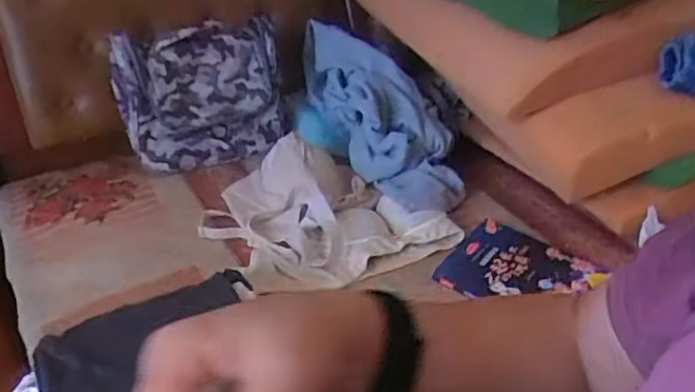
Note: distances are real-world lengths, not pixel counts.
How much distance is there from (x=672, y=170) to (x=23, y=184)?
95.0 centimetres

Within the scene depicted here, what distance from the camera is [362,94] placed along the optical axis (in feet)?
3.196

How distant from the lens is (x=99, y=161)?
39.82 inches

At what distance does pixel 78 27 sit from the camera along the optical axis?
1.059 metres

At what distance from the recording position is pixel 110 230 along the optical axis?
0.915 m

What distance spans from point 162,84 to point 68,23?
23.9 centimetres

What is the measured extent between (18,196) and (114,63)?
0.249 metres

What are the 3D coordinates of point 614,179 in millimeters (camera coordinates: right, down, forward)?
(363, -22, 875)

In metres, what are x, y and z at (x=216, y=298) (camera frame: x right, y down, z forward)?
(-0.154, 0.120, 0.755)

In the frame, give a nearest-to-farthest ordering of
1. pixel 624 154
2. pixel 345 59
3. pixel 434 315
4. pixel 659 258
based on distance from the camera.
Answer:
pixel 659 258
pixel 434 315
pixel 624 154
pixel 345 59

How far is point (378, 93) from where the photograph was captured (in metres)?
0.936

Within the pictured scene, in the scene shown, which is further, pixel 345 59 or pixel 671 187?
pixel 345 59

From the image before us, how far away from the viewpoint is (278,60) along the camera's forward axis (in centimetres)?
99.2

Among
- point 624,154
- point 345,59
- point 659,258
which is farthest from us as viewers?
point 345,59

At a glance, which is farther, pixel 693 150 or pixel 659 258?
pixel 693 150

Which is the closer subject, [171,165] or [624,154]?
[624,154]

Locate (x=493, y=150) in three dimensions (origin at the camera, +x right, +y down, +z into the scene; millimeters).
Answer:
(228, -72, 1006)

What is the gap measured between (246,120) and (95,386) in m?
0.509

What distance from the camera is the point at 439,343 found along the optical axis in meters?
0.340

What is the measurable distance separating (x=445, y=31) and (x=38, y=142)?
634 mm

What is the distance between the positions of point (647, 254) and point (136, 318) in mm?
549

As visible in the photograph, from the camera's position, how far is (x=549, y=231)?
0.909 meters

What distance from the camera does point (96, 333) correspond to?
2.285 ft
